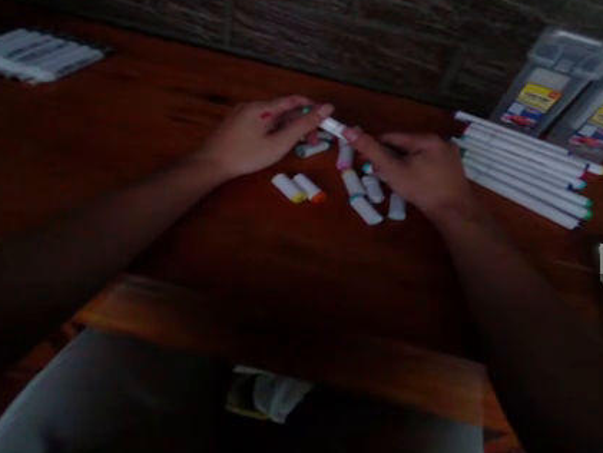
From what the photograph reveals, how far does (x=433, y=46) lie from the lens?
1.613 ft

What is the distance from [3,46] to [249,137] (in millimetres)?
343

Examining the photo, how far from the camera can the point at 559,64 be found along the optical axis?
1.341 ft

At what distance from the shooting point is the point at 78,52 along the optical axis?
1.650 ft

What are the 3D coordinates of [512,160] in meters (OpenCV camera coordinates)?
(0.233, -0.093, 0.475)

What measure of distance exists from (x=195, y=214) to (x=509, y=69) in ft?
1.357

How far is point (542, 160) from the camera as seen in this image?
1.570ft

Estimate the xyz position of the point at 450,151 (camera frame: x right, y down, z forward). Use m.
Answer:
(0.126, -0.081, 0.366)

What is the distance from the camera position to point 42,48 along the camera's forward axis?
498 mm

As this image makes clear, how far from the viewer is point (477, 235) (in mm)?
349

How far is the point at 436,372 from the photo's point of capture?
1.377 feet

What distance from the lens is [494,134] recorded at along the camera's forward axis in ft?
1.606

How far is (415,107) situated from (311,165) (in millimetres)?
207

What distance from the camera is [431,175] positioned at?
0.363 meters

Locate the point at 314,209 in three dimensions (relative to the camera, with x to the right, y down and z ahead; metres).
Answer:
(0.013, -0.020, 0.411)
